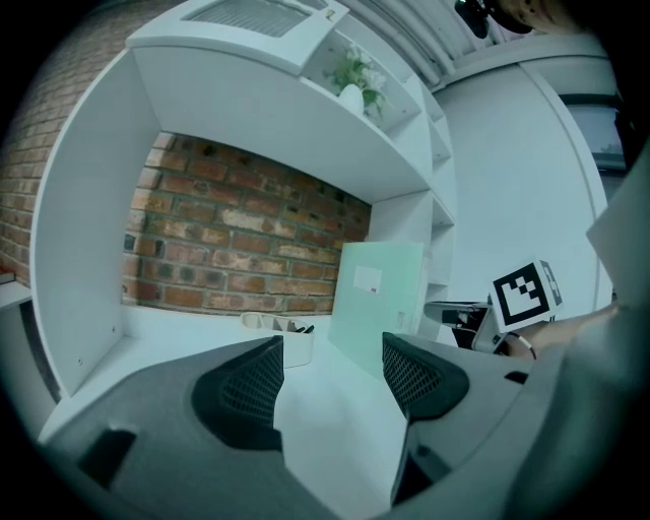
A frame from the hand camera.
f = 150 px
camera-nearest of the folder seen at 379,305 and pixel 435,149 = folder seen at 379,305
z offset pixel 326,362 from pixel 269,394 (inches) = 11.3
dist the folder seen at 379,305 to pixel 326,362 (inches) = 7.9
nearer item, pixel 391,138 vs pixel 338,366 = pixel 338,366
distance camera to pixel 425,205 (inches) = 14.8
